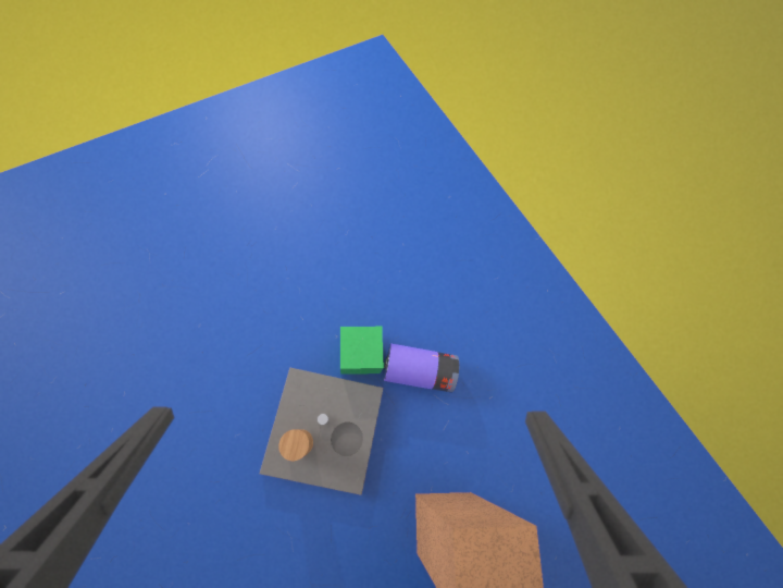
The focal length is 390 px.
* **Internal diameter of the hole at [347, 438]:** 2.7 centimeters
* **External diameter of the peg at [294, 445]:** 2.1 centimeters
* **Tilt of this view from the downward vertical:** 20°
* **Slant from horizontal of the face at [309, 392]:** 0°
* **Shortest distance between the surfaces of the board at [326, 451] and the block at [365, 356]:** 0.5 centimeters
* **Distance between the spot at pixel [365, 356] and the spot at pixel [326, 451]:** 8.3 centimeters
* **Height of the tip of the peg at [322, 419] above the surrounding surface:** 0.7 centimeters
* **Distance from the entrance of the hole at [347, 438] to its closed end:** 0.5 centimeters
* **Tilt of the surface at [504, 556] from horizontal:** 0°
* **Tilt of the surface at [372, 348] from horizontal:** 0°
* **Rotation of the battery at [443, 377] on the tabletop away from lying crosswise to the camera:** 9°
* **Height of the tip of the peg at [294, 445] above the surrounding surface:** 4.0 centimeters
